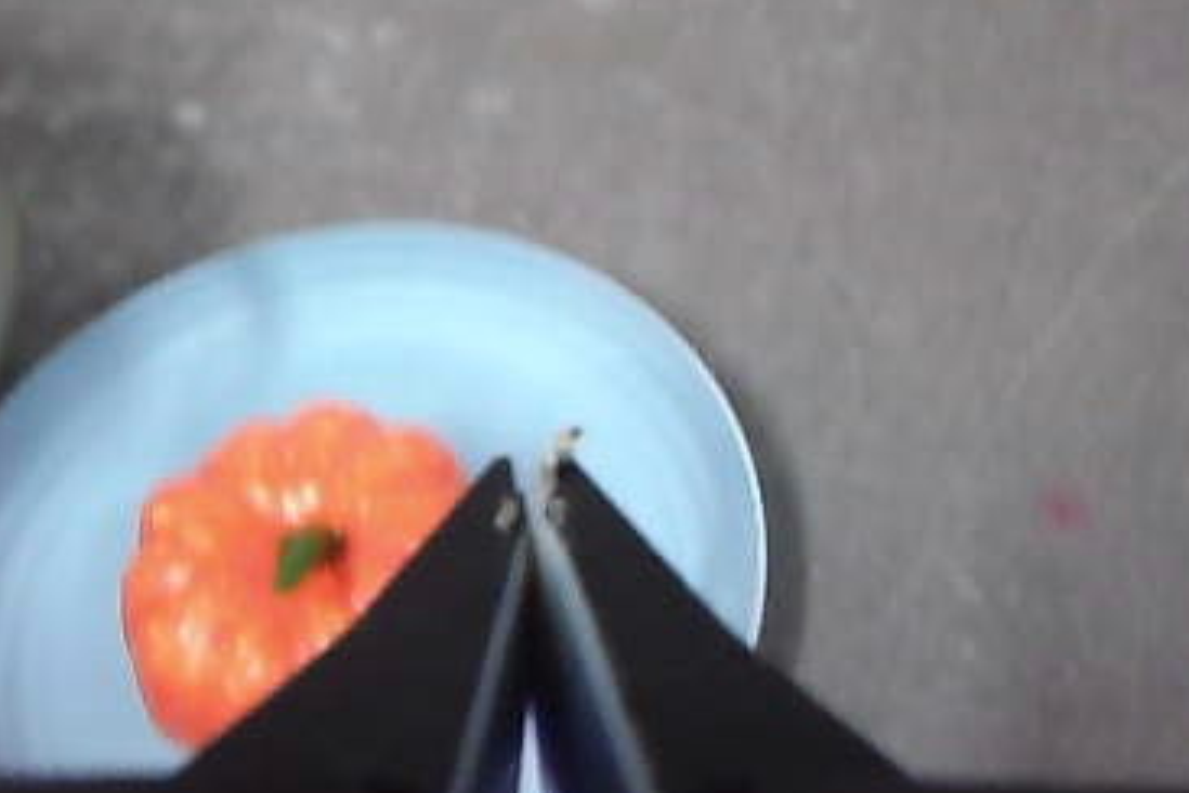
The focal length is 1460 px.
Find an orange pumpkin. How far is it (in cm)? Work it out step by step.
Location: (281, 541)
Edges: (132, 657), (411, 428)
Apparent size = sqrt((411 - 132)**2 + (657 - 428)**2) = 361 px
True size ~ 7.2 cm
Distance from the camera = focal length * true size / apparent size = 1460 * 7.2 / 361 = 29.1 cm
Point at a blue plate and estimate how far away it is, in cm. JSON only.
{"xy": [475, 333], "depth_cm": 39.5}
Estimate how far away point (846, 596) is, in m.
0.340
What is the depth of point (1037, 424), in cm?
36.7
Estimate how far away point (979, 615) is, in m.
0.333
